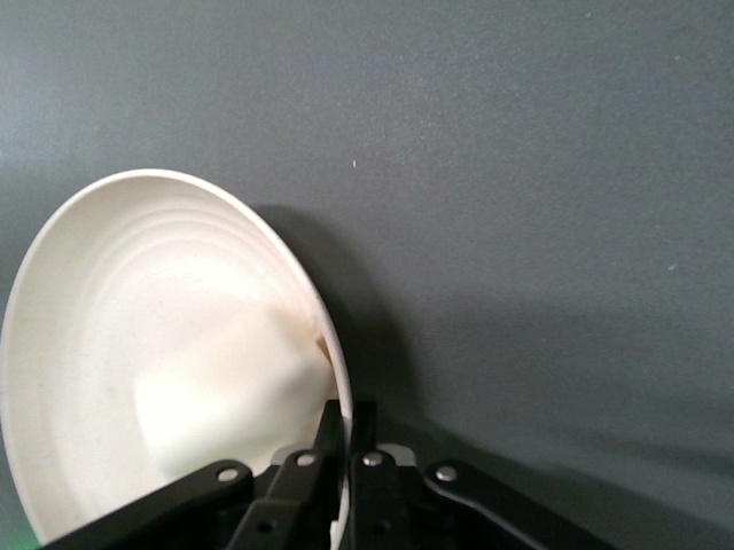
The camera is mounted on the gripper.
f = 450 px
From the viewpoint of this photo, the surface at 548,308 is 5 inches away.
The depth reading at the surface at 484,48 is 5 inches.
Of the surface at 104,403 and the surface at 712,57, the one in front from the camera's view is the surface at 712,57.
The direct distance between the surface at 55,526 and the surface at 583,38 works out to 10 inches.
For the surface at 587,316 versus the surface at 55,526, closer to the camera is the surface at 587,316.
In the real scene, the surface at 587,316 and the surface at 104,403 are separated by 8 inches, point to point.
